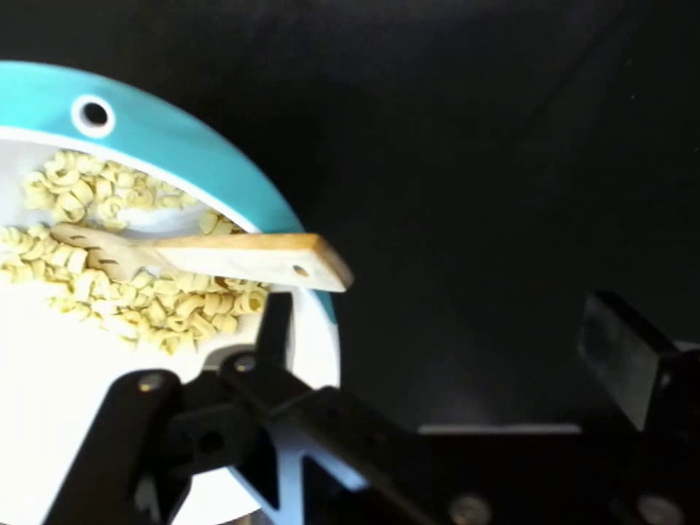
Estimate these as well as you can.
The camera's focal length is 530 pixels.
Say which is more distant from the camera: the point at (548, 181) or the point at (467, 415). the point at (467, 415)
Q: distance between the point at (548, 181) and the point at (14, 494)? 423 mm
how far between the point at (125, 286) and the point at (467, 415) 337 mm
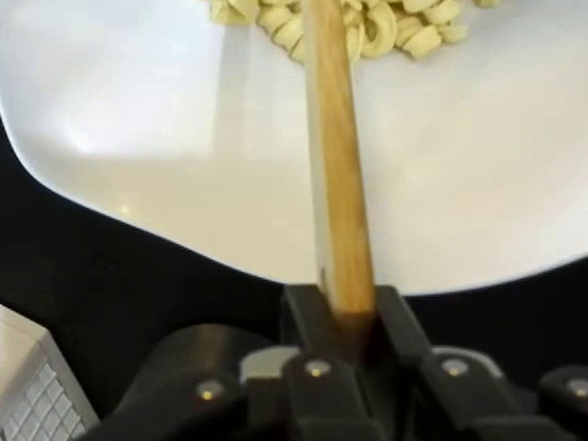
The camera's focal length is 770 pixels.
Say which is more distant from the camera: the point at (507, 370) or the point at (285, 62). the point at (507, 370)
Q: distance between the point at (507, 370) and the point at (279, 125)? 217 mm
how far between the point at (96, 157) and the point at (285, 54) 117 mm
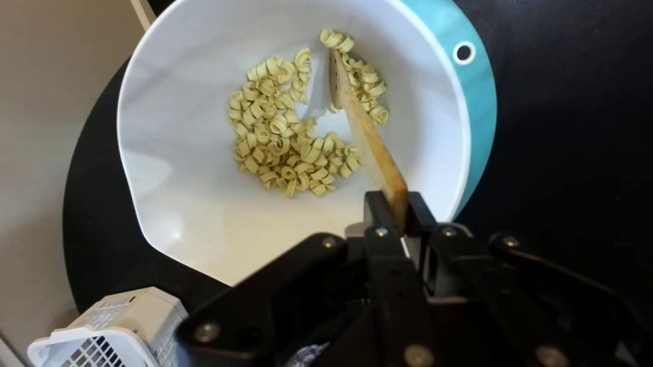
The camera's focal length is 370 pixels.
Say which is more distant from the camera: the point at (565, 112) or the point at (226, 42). the point at (565, 112)
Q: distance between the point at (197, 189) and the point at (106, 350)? 437 mm
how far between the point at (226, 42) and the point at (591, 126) 382 mm
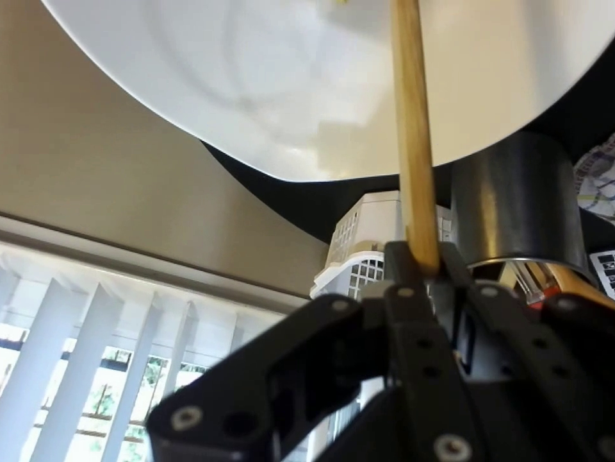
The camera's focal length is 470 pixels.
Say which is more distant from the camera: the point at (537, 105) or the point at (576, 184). the point at (576, 184)
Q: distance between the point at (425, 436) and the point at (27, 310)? 796 mm
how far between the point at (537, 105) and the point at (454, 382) 210 mm
